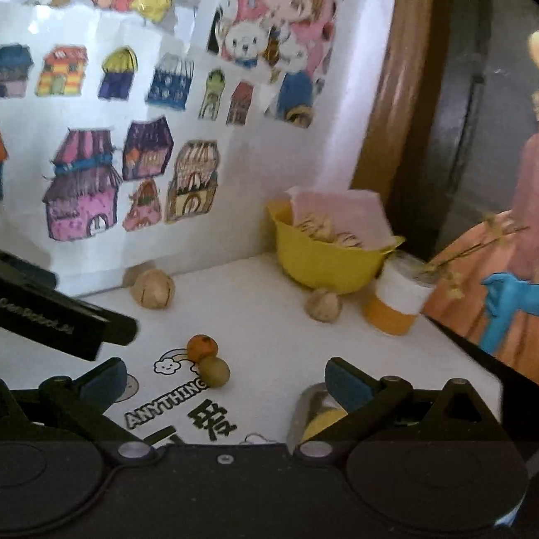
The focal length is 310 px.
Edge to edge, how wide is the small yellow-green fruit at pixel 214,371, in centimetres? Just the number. 3
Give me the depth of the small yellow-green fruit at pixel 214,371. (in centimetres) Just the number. 26
